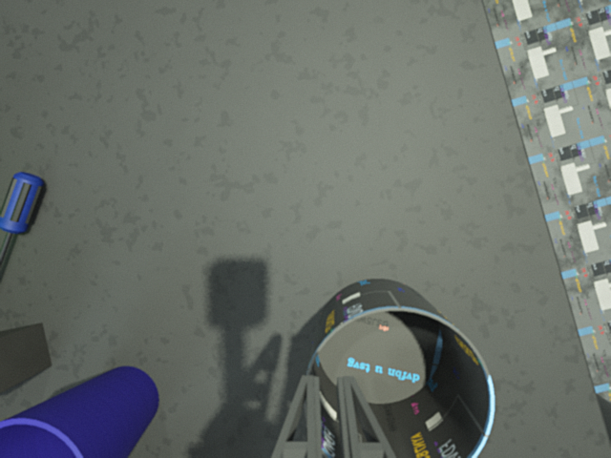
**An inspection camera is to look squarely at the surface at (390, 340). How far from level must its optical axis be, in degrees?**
90

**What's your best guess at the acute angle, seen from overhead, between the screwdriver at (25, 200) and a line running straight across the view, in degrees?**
68

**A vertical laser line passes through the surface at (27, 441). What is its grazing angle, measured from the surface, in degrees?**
6

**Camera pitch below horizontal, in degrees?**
85

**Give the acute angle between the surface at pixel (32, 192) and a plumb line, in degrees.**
22

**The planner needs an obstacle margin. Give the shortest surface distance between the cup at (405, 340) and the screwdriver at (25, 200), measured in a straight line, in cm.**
23.2

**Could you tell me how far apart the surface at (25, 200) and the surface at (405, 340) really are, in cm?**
30.0

